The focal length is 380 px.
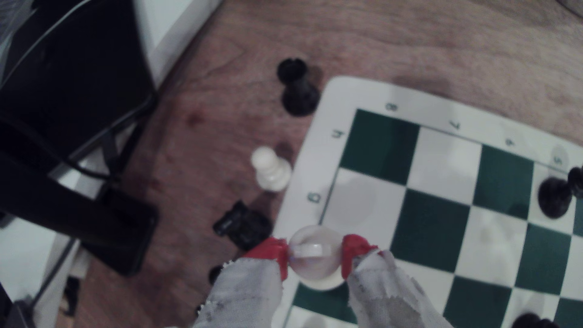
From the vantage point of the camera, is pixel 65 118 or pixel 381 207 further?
pixel 65 118

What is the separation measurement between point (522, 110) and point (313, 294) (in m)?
0.164

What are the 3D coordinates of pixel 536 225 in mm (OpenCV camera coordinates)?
(128, 30, 168)

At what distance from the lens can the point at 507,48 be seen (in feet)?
0.685

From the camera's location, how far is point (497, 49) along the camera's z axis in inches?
8.24

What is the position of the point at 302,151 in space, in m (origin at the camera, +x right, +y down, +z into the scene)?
(-0.002, -0.011, 0.201)

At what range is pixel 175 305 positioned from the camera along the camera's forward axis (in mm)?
182

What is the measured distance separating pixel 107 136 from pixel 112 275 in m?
0.094

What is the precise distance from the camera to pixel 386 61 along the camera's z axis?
0.709 ft

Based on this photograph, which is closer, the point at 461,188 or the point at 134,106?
the point at 461,188

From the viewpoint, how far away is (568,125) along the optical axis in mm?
184

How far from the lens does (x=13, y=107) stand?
25.9cm

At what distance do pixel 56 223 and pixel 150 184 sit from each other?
8.0cm

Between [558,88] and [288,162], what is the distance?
0.627 feet

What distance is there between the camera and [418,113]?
0.201 metres

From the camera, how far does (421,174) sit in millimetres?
188

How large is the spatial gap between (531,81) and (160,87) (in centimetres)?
26.2

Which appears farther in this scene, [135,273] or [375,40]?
[375,40]

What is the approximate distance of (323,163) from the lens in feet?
0.649

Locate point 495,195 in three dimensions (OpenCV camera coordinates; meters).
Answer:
(0.101, 0.013, 0.178)

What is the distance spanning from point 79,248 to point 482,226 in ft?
0.830
